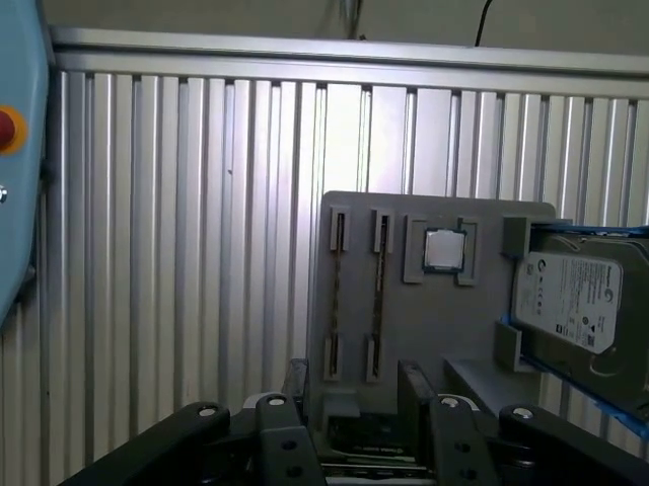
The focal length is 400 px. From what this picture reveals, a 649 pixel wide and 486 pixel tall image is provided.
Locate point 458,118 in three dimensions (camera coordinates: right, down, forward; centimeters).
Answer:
(11.7, -11.2, 34.9)

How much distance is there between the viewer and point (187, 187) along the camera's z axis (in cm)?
34.9

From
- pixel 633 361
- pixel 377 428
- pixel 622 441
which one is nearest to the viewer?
pixel 633 361

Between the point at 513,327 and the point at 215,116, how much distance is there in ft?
1.011

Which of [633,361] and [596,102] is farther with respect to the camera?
[596,102]

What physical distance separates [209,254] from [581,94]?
357 mm

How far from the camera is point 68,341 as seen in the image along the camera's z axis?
14.01 inches

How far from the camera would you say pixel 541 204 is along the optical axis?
35.0 centimetres

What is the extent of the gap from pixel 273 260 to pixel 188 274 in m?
0.076

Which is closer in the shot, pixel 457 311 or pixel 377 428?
pixel 377 428

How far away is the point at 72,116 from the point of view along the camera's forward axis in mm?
343

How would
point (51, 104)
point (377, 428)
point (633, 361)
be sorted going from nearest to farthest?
point (633, 361), point (377, 428), point (51, 104)

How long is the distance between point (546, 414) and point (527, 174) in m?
0.297

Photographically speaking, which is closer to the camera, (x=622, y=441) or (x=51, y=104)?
(x=51, y=104)

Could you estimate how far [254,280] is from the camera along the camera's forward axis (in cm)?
35.4

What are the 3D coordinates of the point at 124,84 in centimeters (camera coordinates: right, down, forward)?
(-17.3, -14.0, 34.2)

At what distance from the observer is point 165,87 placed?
1.127 ft

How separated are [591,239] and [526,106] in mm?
151

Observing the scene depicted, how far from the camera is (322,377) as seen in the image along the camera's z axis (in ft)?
1.160

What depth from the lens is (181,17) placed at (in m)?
0.347

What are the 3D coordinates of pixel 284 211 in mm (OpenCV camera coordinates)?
(-36, -32, 352)

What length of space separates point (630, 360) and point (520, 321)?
0.109m

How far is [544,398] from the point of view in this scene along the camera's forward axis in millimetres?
367
